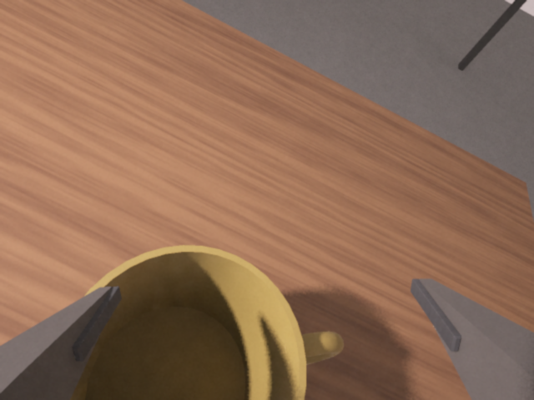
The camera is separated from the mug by 0.21 m.
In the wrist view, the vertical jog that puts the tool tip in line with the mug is 0.09 m down.
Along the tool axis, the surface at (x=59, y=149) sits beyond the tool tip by 0.16 m.
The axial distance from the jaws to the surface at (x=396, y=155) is 0.27 m.
